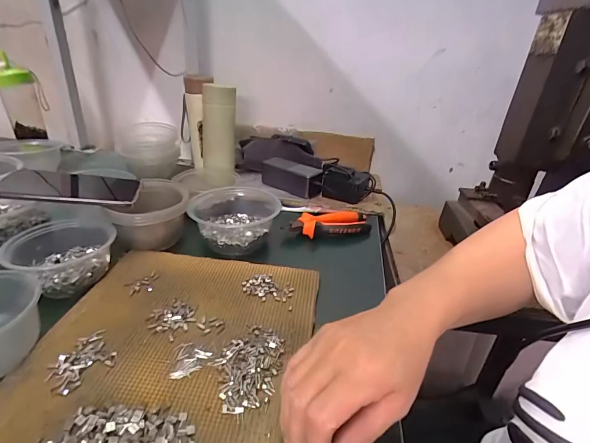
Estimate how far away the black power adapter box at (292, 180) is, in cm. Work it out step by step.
Edge pixels: (261, 169), (321, 186)
True size ≈ 12.9 cm
Apparent size = √((321 - 261)² + (186 - 169)²) = 62 px
Focal length ≈ 330 px
Depth = focal length × true size / apparent size = 330 × 12.9 / 62 = 68.7 cm
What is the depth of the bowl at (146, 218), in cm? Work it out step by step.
Edge pixels: (103, 210), (186, 210)
True size ≈ 12.3 cm
Apparent size = 186 - 103 = 83 px
Depth = focal length × true size / apparent size = 330 × 12.3 / 83 = 48.9 cm
